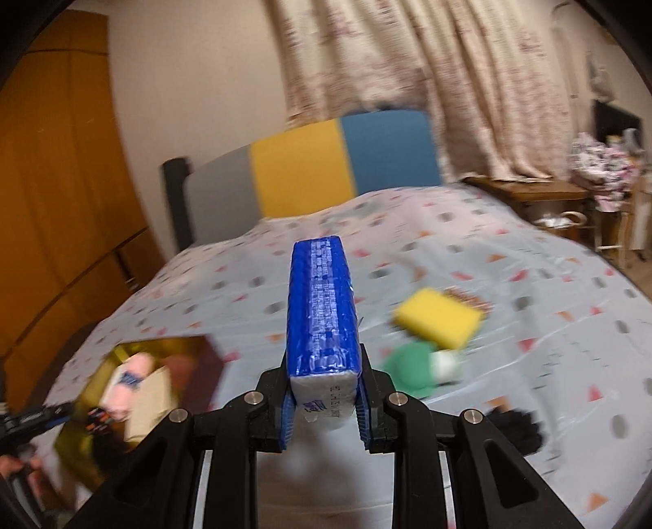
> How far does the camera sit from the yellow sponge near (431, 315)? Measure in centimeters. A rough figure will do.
Looking through the camera, the yellow sponge near (431, 315) is about 30 cm away.
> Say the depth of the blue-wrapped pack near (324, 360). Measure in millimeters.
Seen from the camera, the blue-wrapped pack near (324, 360) lies at a depth of 78 mm.
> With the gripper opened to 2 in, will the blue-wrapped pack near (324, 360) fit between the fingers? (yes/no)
yes
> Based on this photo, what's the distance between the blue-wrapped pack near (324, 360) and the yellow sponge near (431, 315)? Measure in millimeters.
A string stretched from the blue-wrapped pack near (324, 360) to the yellow sponge near (431, 315) would measure 258 mm.
